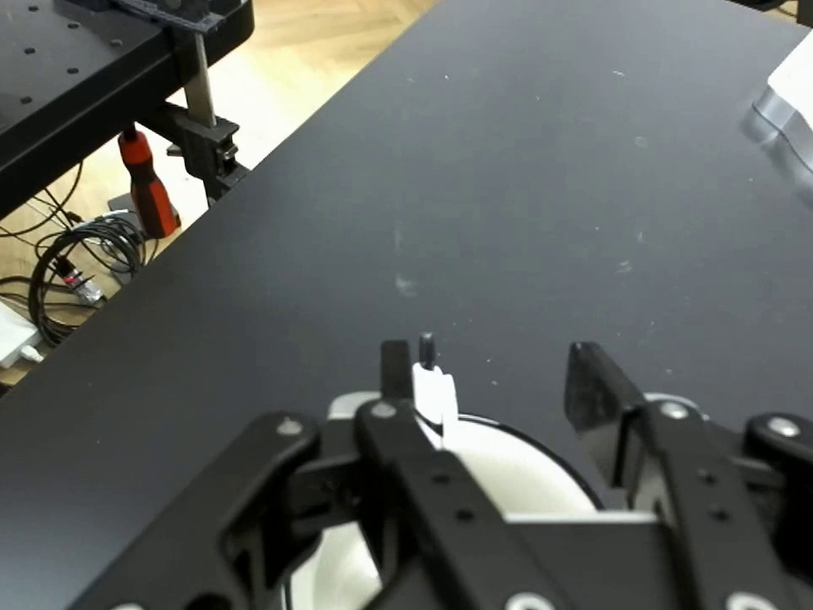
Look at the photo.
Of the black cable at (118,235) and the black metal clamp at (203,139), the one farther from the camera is the black cable.
